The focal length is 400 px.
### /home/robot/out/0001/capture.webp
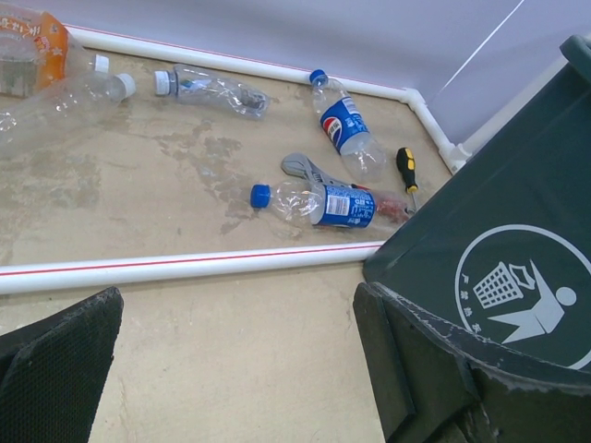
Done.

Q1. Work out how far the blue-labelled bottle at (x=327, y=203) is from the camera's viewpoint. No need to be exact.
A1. About 0.54 m from the camera.

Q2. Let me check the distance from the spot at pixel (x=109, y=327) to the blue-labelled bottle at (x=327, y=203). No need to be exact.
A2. The distance is about 0.43 m.

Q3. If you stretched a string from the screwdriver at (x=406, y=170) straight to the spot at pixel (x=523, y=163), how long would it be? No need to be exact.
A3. Close to 0.38 m.

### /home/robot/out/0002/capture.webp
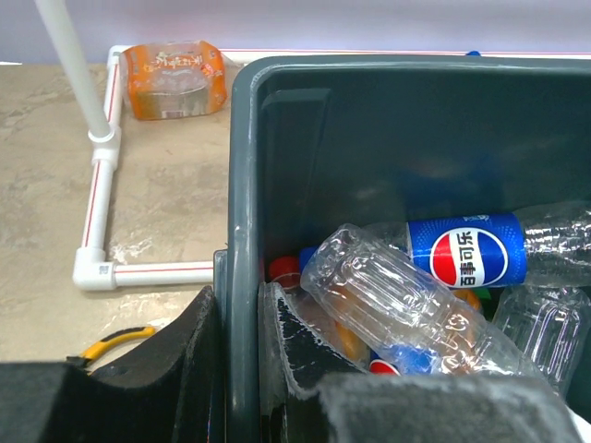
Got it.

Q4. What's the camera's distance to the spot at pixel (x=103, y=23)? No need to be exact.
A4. I'd estimate 0.59 m.

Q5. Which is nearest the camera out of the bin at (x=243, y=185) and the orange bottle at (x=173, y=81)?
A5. The nearer one is the bin.

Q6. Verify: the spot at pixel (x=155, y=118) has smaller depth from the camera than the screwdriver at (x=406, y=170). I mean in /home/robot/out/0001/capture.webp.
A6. yes

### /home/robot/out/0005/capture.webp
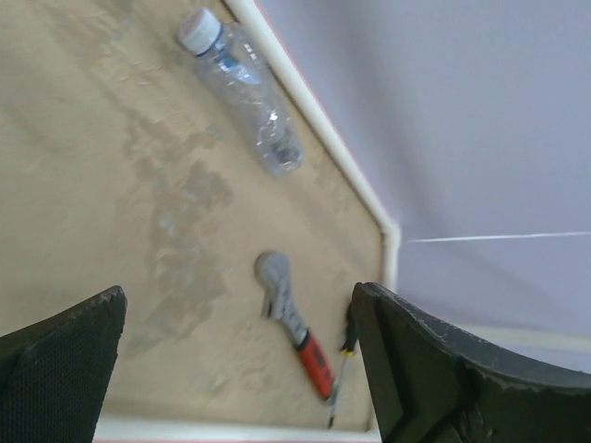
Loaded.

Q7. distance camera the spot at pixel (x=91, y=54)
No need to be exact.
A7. Roughly 0.24 m from the viewpoint.

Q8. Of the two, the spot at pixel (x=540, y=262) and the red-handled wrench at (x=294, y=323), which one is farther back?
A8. My answer is the spot at pixel (x=540, y=262).

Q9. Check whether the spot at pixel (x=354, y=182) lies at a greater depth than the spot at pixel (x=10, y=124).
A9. yes

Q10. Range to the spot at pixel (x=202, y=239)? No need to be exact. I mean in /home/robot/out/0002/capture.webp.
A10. It's about 0.52 m away.

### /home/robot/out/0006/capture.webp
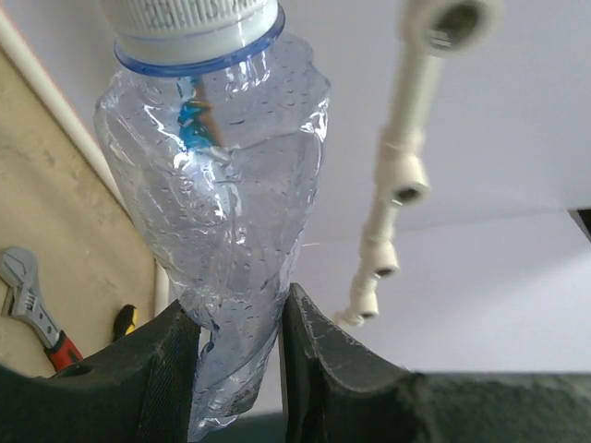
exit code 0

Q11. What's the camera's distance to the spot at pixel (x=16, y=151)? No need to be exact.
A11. 0.41 m.

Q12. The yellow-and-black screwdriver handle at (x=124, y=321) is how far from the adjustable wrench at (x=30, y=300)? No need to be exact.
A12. Somewhere around 0.22 m.

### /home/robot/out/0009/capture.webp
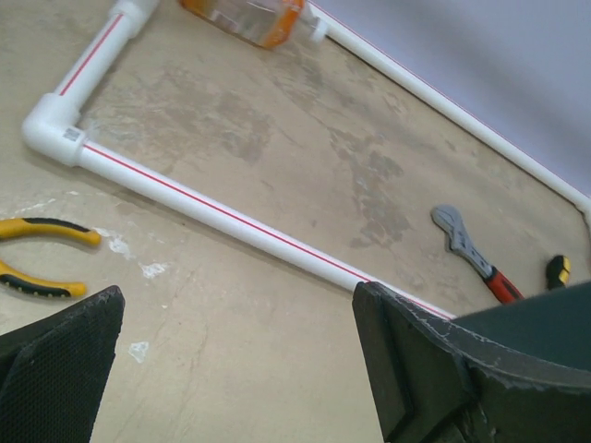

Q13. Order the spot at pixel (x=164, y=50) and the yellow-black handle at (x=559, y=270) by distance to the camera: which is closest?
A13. Pretty sure it's the spot at pixel (x=164, y=50).

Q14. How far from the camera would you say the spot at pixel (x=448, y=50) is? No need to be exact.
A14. Around 0.63 m.

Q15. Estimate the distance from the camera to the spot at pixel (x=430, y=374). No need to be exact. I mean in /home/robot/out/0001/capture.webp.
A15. Maybe 0.09 m.

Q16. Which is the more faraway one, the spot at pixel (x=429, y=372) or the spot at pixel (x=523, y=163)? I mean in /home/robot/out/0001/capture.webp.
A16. Farther: the spot at pixel (x=523, y=163)

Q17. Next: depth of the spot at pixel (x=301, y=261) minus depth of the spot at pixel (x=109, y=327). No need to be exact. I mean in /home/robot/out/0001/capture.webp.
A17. It's 0.37 m farther away.

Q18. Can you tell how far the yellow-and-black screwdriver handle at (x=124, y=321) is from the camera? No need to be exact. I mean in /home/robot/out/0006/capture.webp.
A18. Estimated at 0.59 m.

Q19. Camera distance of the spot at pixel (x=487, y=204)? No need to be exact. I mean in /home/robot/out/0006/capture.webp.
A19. The depth is 0.87 m.

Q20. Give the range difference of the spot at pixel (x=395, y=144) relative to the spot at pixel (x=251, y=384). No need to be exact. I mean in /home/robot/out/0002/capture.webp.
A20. About 0.12 m further away.

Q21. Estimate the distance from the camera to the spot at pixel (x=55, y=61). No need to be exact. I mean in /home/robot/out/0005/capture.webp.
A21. About 0.22 m from the camera.

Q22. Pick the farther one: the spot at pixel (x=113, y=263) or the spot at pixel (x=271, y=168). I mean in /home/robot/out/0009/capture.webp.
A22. Looks like the spot at pixel (x=271, y=168).

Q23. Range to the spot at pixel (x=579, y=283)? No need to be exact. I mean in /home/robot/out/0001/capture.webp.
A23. Approximately 0.33 m.

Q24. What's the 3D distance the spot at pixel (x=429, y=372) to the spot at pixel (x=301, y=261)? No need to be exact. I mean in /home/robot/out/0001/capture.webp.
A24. They're about 0.41 m apart.

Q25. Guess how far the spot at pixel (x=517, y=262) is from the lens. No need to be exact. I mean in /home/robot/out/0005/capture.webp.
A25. The depth is 0.78 m.

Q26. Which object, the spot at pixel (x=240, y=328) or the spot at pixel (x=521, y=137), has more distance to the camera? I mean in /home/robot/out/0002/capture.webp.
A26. The farther one is the spot at pixel (x=521, y=137).

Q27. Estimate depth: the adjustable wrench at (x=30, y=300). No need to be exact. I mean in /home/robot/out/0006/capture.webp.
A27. Estimated at 0.38 m.

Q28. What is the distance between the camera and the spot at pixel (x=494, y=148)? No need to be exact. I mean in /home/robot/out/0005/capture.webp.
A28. Roughly 0.57 m.

